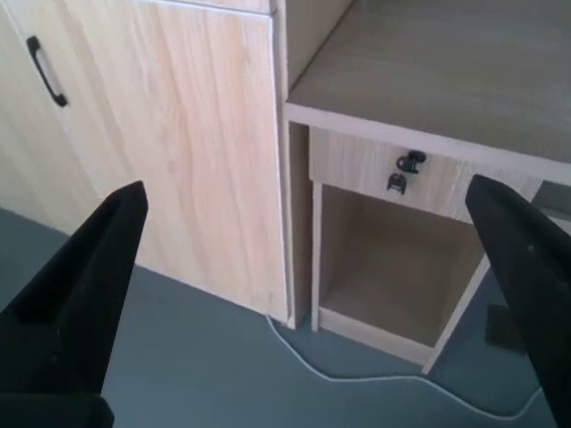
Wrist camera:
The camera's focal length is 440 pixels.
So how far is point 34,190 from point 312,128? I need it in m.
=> 0.792 metres
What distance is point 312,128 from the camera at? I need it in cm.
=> 58.9 centimetres
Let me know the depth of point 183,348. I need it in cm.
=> 106.3 centimetres
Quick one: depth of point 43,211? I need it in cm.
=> 111.4 centimetres
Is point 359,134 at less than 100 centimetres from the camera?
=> Yes
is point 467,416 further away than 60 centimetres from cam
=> Yes
